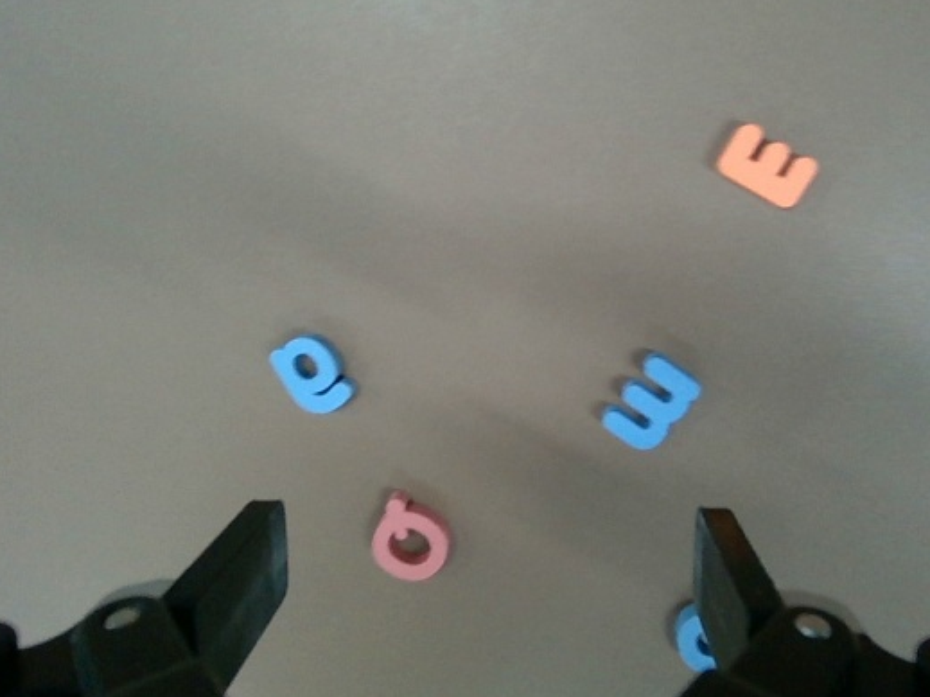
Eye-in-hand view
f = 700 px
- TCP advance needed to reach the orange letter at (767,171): 9.9 centimeters
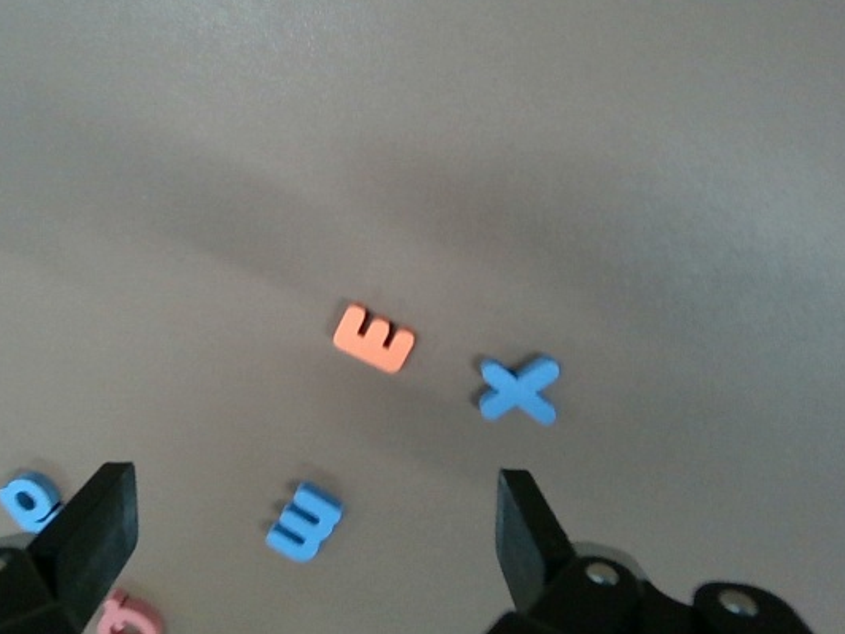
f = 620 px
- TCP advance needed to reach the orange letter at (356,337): 10.3 centimeters
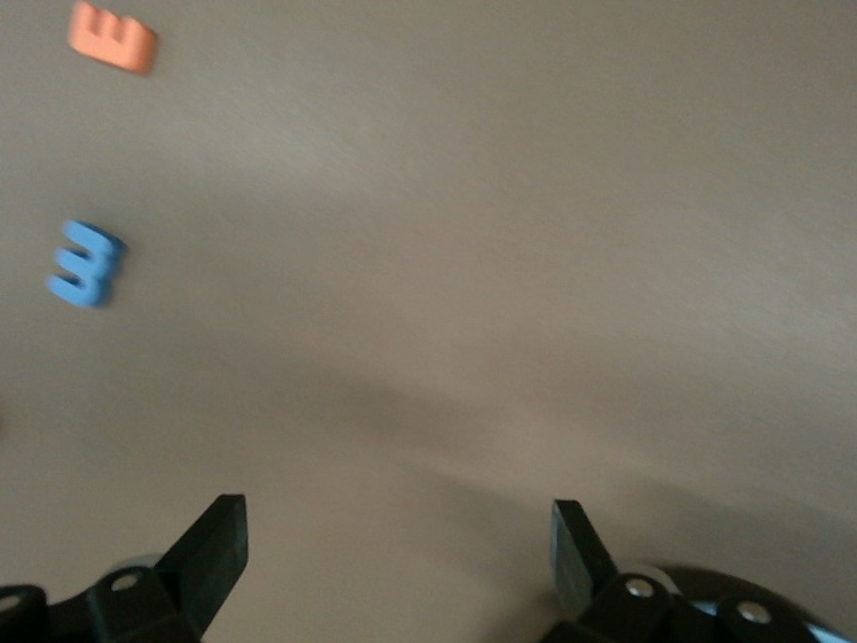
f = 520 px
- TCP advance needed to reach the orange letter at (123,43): 7.4 centimeters
